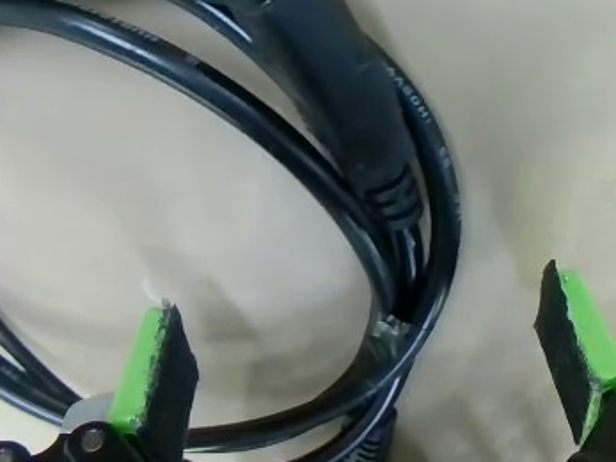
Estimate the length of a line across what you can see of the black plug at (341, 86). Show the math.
Actual size ≈ 1.7 cm
Endpoints: (300, 112), (384, 61)
Size in the image = √((384 − 300)² + (112 − 61)²) = 98 px
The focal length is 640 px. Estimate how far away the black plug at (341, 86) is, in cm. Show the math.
Depth = focal length × actual size ÷ size in the image = 640 × 1.7 ÷ 98 = 11.1 cm
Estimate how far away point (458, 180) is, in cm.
14.6
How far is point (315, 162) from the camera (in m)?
0.123
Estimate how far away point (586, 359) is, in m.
0.107
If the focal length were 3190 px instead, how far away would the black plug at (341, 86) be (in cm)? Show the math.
Depth = focal length × actual size ÷ size in the image = 3190 × 1.7 ÷ 98 = 55.3 cm
